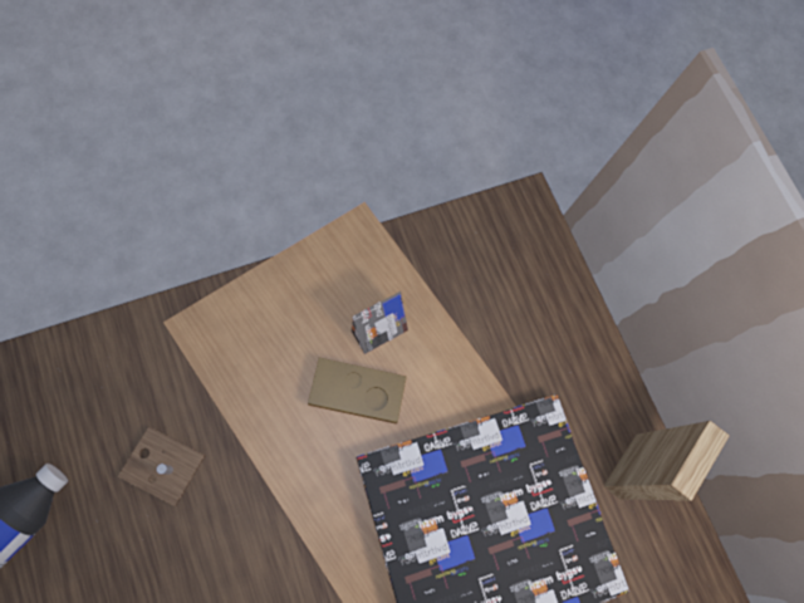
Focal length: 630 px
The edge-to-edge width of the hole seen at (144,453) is 12 millimetres.
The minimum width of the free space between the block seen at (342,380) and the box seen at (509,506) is 24 millimetres.
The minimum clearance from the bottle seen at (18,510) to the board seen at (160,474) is 50 millimetres.
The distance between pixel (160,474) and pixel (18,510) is 142 millimetres.
